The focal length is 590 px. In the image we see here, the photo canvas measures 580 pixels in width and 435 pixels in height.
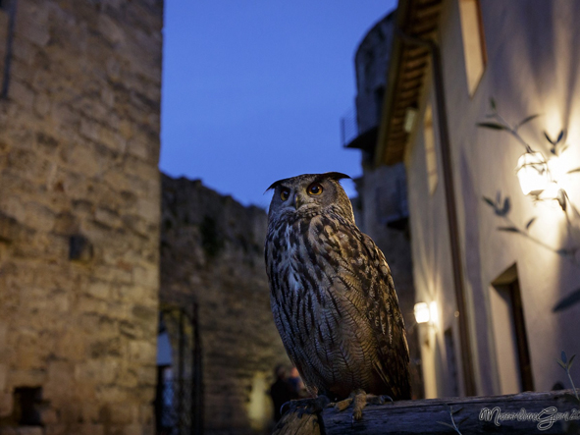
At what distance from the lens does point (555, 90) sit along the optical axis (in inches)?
127

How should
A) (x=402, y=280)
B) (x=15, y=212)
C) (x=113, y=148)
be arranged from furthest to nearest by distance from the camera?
(x=402, y=280) > (x=113, y=148) > (x=15, y=212)

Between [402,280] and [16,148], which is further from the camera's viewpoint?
[402,280]

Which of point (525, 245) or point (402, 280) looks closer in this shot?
point (525, 245)

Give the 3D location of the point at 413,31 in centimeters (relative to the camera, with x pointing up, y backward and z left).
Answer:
(212, -670, -142)

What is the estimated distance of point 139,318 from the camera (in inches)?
232

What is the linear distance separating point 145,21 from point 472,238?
4.34 metres

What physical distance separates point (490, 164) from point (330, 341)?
2.88 meters

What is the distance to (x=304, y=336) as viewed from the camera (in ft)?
7.70

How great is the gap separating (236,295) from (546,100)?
27.9 feet

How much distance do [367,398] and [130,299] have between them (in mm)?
4180

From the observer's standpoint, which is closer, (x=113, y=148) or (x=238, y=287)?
(x=113, y=148)

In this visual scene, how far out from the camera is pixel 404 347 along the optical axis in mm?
2560

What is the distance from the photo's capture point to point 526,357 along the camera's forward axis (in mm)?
4670

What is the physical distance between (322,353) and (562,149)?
5.72ft

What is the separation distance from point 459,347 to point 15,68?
5.01 meters

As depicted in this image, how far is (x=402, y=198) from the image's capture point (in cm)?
1291

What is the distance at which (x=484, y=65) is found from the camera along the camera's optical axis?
532 centimetres

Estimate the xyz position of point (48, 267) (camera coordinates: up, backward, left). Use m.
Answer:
(-0.43, -5.03, 2.06)

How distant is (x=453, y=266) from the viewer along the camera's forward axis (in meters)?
6.16

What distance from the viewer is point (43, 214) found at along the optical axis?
509cm

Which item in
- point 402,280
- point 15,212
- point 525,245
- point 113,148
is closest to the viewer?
point 525,245

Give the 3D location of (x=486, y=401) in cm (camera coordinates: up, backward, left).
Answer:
(-56, -177, -60)
